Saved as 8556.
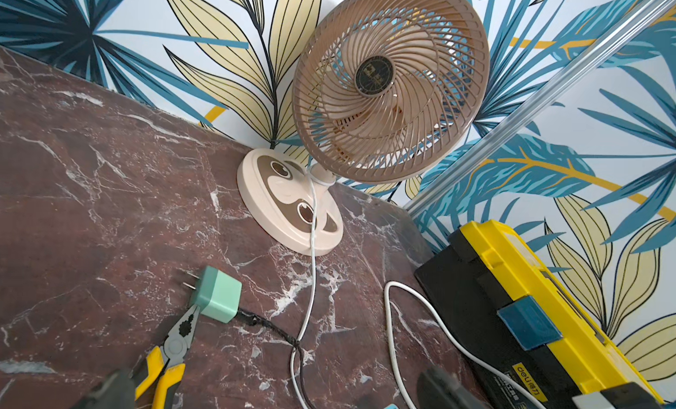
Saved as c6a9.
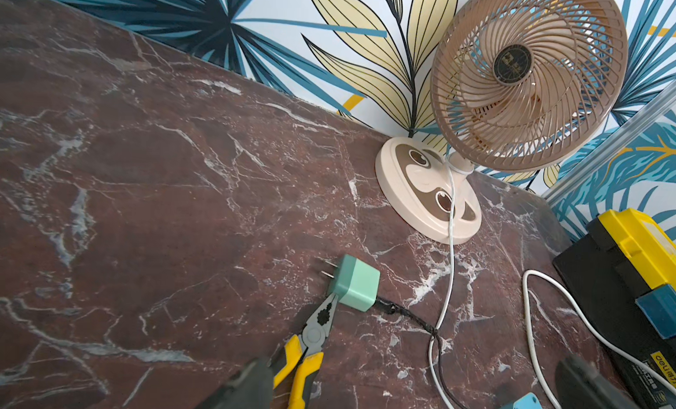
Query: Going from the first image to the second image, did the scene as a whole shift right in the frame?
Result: yes
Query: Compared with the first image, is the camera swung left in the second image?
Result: yes
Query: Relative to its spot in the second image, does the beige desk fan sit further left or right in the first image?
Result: left
